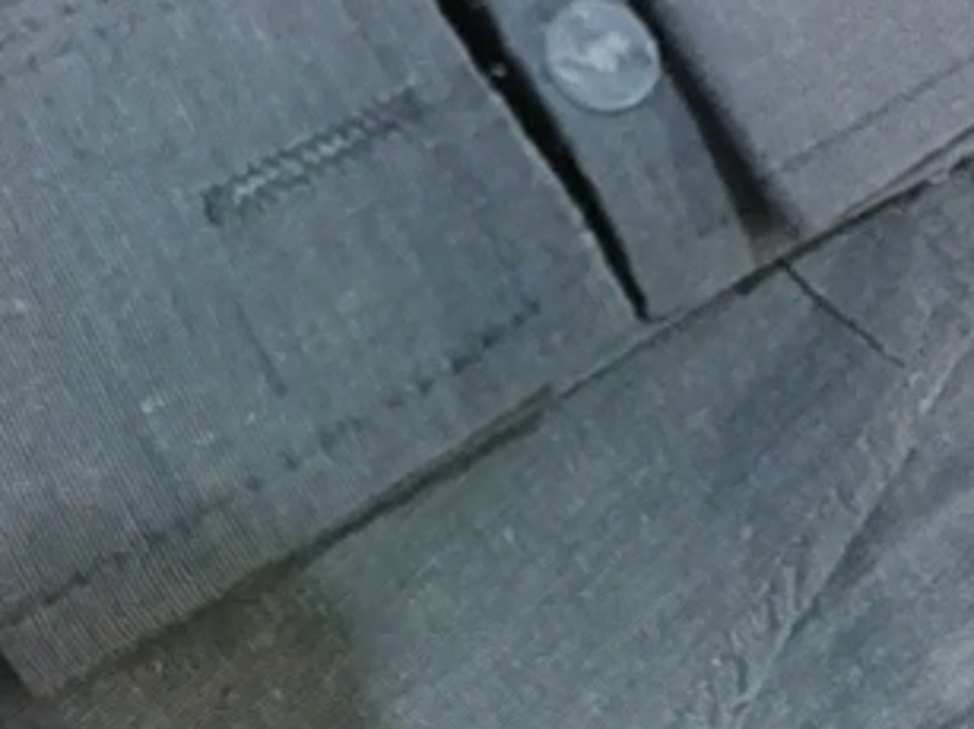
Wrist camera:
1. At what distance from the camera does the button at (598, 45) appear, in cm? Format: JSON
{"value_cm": 10}
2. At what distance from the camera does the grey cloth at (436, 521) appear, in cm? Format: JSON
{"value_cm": 10}
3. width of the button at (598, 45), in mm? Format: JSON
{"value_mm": 12}
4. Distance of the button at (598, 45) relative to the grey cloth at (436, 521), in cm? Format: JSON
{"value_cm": 5}
